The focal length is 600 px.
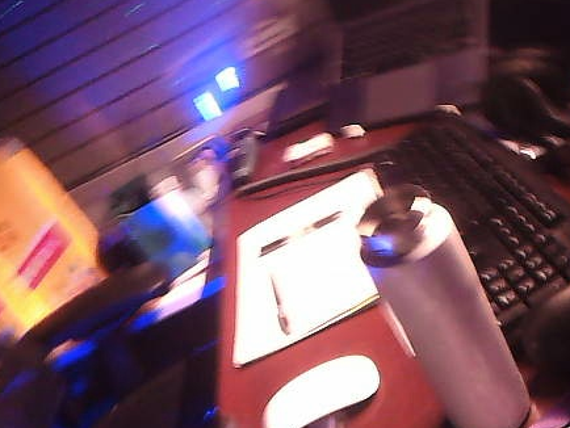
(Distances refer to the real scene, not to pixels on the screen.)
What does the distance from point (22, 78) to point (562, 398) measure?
4.221ft

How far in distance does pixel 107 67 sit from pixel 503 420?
1186 mm

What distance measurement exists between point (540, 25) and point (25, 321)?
1031 mm

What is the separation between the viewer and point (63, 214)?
4.121ft

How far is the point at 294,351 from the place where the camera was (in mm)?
646

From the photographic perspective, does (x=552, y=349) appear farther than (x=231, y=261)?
No

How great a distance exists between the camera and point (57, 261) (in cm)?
123.5

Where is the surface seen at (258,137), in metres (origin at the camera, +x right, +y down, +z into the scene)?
(-0.057, -0.164, 1.274)

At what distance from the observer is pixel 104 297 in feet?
3.632

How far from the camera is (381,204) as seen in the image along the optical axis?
0.398 m

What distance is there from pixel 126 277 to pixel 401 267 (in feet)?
2.748

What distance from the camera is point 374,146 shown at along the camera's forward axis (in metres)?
0.955

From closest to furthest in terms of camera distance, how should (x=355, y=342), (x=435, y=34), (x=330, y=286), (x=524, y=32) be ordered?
1. (x=355, y=342)
2. (x=330, y=286)
3. (x=524, y=32)
4. (x=435, y=34)

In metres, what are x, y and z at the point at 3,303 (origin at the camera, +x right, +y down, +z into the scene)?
(-0.513, 0.164, 1.157)

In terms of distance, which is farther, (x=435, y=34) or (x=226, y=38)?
(x=226, y=38)

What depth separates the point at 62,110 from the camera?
4.606 ft

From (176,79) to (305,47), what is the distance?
12.04 inches

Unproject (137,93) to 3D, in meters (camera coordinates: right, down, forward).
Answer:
(-0.338, -0.277, 1.402)

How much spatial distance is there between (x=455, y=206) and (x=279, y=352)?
25.6 centimetres

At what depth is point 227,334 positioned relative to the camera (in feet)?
2.414

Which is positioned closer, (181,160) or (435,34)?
(435,34)

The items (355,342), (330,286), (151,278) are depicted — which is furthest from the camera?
(151,278)

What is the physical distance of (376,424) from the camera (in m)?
0.517
